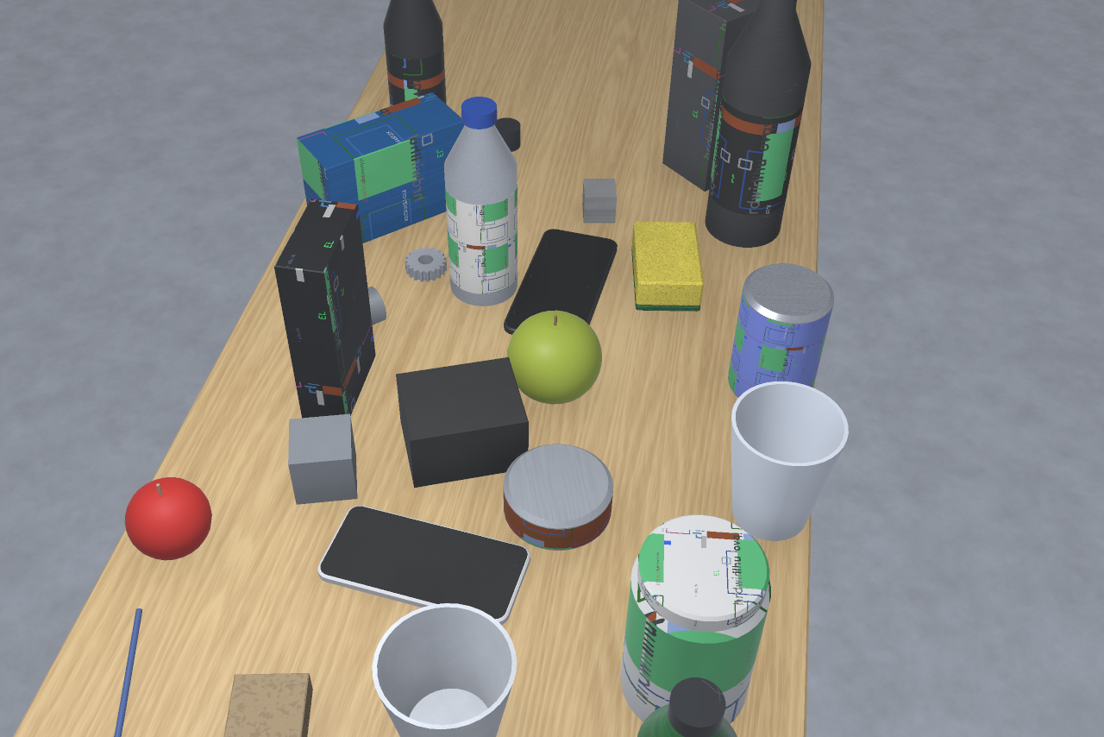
Question: Does the cup located at column 445, row 672 sit beyond the 140 cm mark from the camera? (yes/no)
Answer: No.

Question: Does the can located at column 557, row 497 sit beyond the 170 cm mark from the camera? (yes/no)
Answer: No.

Question: Does the cube located at column 599, row 200 sit beyond the 55 cm mark from the camera? (yes/no)
Answer: Yes.

